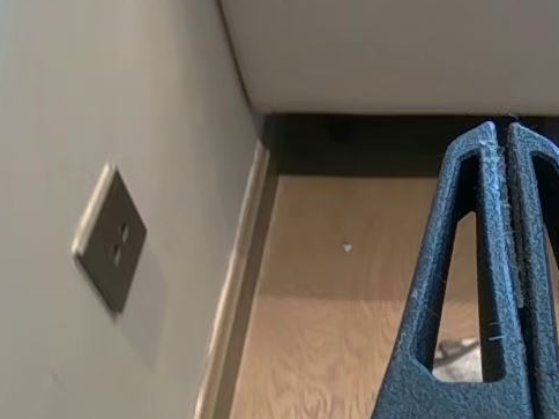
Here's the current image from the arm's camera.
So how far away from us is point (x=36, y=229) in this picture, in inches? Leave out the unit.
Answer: 20.8
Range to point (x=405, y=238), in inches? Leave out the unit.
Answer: 40.0
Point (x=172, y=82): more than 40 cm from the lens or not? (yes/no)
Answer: yes
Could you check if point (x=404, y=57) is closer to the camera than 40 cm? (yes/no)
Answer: no
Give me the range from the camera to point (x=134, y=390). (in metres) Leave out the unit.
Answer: 0.686
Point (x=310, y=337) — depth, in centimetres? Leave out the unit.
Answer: 95.1
